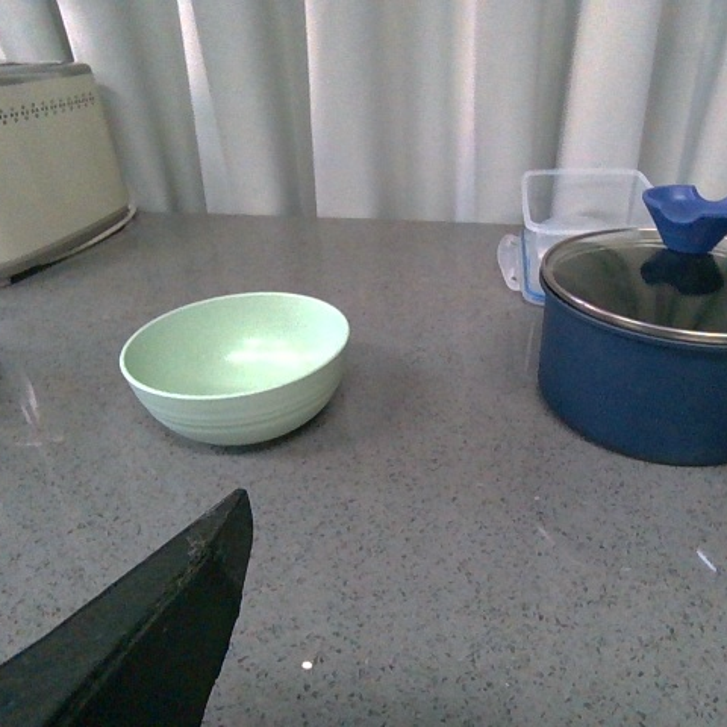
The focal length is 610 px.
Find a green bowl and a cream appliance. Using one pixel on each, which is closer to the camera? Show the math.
Green bowl: pixel (230, 370), depth: about 42.3 cm
Cream appliance: pixel (38, 185), depth: about 61.3 cm
Compare the depths: 42.3 < 61.3
Closer to the camera: green bowl
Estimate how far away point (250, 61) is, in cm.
70.0
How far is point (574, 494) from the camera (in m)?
0.332
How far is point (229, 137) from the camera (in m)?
0.742
